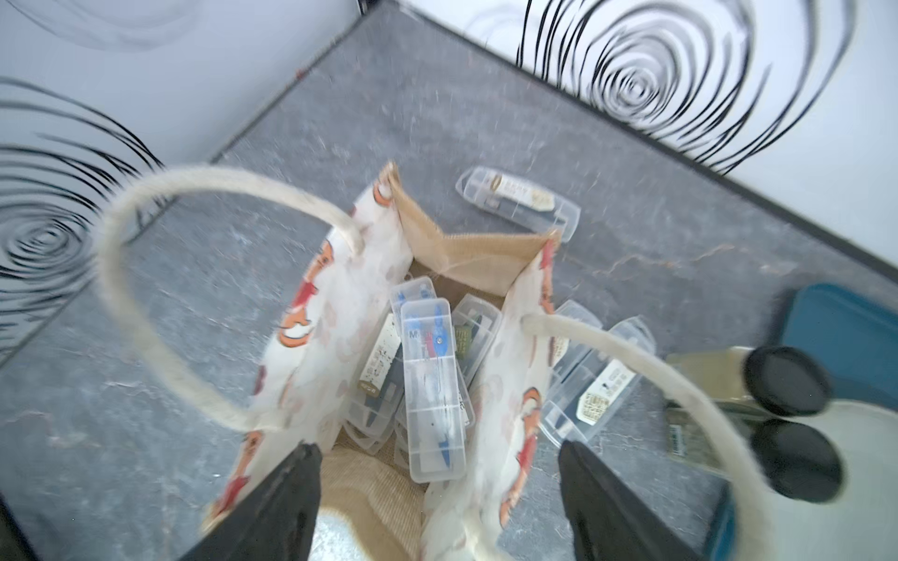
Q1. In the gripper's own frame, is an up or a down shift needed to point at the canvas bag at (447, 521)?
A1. Down.

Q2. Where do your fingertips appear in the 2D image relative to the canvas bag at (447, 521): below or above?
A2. Above.

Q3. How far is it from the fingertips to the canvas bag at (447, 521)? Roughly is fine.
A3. 0.14 metres.

